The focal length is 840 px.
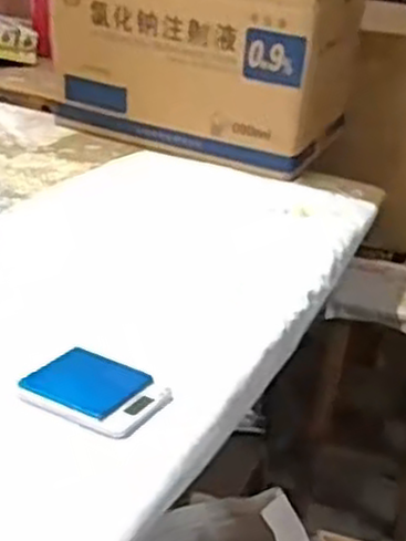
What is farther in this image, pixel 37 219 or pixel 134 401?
pixel 37 219

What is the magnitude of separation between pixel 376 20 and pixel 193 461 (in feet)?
5.599

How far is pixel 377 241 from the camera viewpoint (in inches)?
79.84

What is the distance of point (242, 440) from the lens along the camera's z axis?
1596 mm

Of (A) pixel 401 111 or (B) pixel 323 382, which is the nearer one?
(B) pixel 323 382

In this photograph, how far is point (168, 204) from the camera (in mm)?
1432

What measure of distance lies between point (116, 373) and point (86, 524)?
205mm

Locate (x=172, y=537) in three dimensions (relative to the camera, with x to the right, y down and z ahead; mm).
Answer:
(-38, 327, 999)

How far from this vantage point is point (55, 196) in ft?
4.525

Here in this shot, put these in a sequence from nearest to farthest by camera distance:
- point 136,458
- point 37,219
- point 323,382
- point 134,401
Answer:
point 136,458
point 134,401
point 37,219
point 323,382

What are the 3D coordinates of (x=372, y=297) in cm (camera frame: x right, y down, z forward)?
(32.9, 5.3, 163.2)

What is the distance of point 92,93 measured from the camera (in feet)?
5.470

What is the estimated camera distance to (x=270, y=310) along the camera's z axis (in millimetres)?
1081

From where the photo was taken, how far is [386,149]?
1907 mm

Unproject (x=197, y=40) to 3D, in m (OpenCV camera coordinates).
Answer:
(-0.010, -0.408, 1.558)

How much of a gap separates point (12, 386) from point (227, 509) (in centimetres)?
38.4

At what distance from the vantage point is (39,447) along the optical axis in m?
0.733

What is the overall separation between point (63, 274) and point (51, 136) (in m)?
0.658

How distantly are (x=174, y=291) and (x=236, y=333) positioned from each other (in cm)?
13.6

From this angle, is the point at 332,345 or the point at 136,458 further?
the point at 332,345

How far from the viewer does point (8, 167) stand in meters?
1.418

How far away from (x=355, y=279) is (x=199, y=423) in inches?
36.56

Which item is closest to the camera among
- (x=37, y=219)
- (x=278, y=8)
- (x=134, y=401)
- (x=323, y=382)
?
(x=134, y=401)
